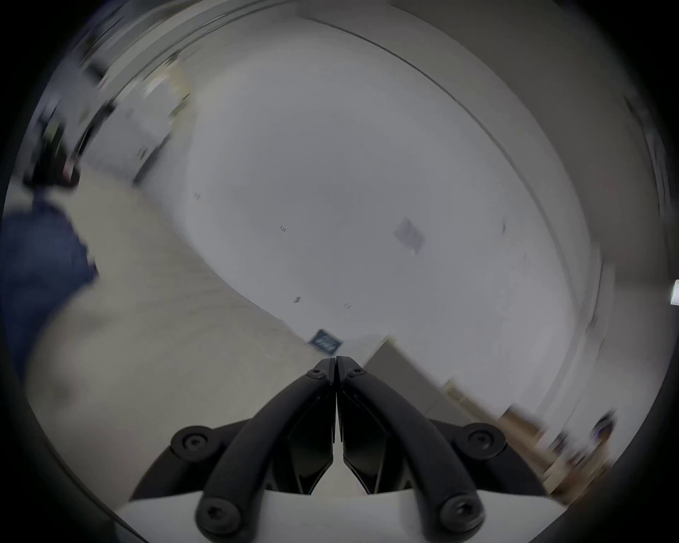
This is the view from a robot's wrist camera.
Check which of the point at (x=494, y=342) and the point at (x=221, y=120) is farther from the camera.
The point at (x=494, y=342)
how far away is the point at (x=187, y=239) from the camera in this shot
About 3.5 ft
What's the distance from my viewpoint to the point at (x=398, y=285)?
About 4.2 ft
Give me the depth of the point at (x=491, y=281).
About 4.7 ft
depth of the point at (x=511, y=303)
About 4.8 ft
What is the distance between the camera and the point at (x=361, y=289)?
About 4.1 ft
